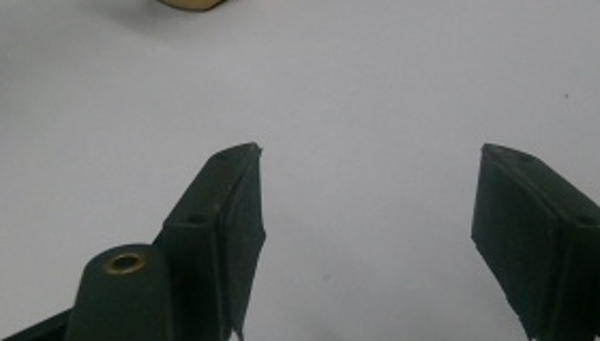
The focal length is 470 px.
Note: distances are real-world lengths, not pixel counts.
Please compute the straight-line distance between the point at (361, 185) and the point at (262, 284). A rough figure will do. about 6 cm
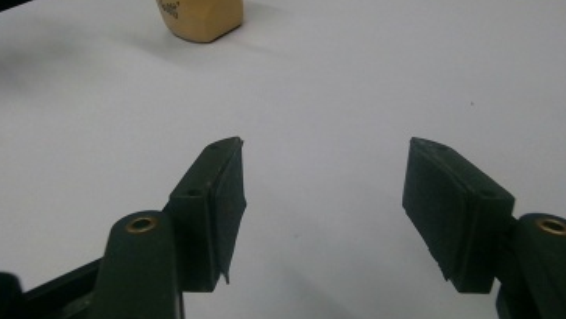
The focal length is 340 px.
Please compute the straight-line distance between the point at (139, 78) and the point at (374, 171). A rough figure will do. about 22 cm
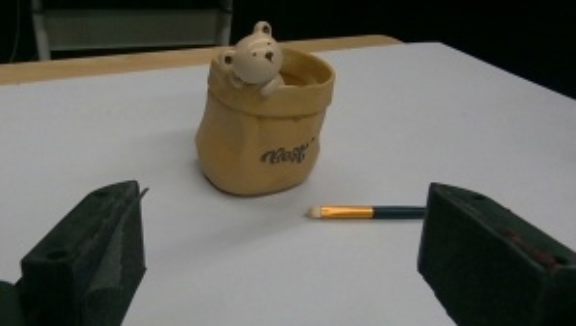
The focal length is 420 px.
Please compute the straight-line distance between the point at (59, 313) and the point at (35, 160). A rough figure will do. about 24 cm
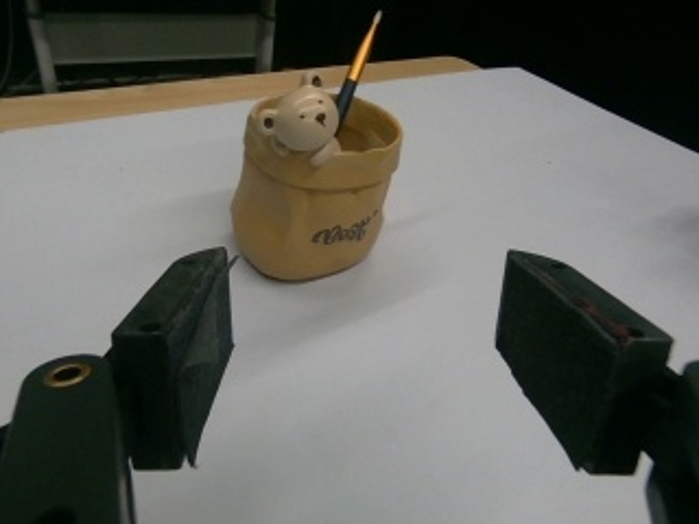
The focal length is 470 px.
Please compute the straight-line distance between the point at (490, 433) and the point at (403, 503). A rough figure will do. about 5 cm
